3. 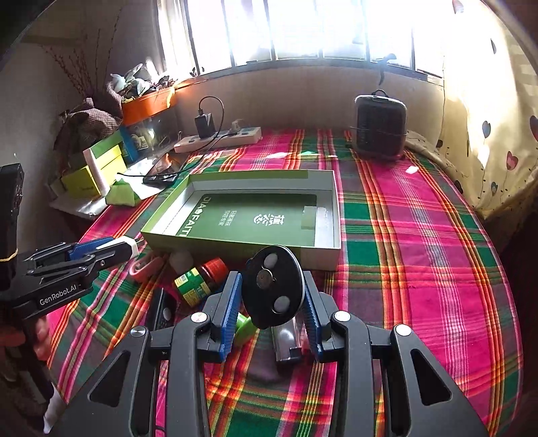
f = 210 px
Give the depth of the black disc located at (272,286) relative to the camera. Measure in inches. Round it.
Approximately 4in.

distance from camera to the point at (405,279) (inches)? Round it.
Approximately 7in.

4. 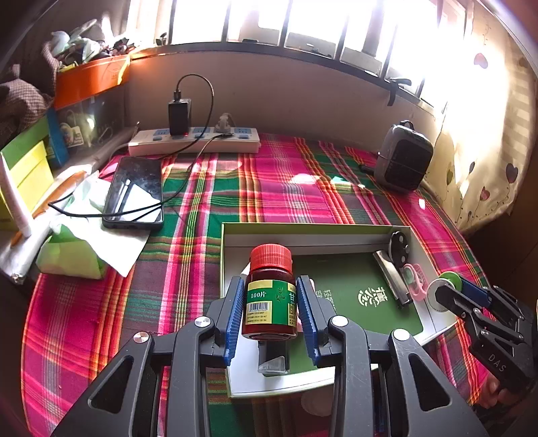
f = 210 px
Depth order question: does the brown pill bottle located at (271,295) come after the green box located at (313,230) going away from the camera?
No.

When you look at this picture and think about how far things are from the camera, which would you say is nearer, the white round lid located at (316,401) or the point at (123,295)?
The white round lid located at (316,401).

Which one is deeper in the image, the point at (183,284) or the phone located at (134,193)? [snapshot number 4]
The phone located at (134,193).

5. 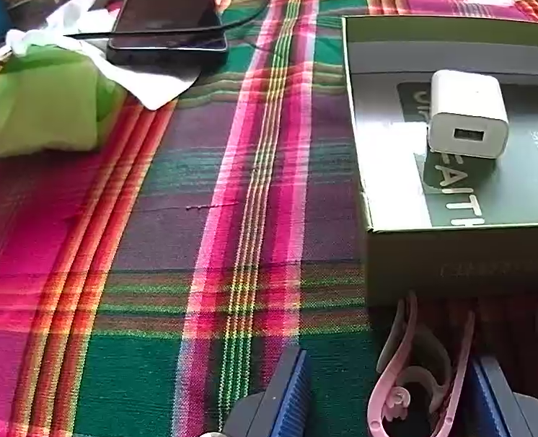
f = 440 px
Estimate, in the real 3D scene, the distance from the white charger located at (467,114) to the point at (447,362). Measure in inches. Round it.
Approximately 4in.

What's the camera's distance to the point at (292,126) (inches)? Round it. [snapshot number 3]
Approximately 23in.

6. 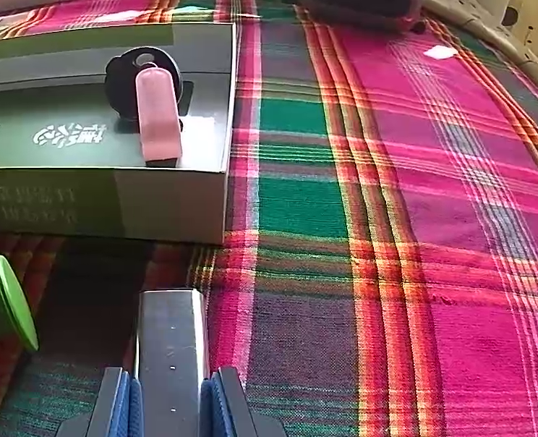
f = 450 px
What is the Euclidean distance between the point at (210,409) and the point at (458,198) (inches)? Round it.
Approximately 6in.

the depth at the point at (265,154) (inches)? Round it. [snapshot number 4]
Approximately 15in.

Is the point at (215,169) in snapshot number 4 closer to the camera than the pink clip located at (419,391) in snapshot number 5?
No.

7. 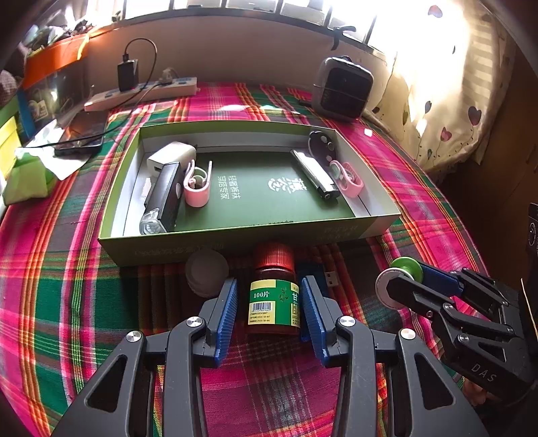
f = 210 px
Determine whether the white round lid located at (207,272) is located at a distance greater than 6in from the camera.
No.

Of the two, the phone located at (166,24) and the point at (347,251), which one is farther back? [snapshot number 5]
The phone located at (166,24).

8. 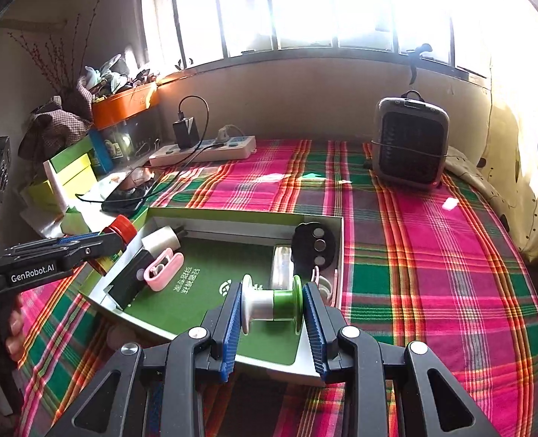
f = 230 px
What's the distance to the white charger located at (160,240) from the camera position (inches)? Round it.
Approximately 9in.

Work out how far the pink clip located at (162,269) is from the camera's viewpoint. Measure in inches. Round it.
Approximately 8in.

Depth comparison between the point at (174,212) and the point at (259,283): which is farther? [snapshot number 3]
The point at (174,212).

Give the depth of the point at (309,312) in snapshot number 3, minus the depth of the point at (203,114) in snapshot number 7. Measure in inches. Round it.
-7in.

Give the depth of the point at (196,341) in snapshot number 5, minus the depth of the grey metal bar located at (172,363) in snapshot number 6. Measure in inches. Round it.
1in.

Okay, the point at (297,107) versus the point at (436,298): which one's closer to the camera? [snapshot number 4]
The point at (436,298).

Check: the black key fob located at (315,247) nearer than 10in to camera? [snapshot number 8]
Yes.

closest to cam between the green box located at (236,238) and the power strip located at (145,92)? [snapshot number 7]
The green box.

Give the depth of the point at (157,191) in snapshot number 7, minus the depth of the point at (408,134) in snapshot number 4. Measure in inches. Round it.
-6in.

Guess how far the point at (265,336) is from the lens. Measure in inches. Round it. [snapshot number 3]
Approximately 6in.

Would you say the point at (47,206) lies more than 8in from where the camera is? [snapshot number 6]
No.

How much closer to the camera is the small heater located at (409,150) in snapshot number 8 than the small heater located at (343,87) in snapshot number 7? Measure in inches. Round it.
2in.

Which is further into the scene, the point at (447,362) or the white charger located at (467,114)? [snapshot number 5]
The white charger located at (467,114).

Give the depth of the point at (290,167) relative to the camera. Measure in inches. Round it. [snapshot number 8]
Approximately 16in.

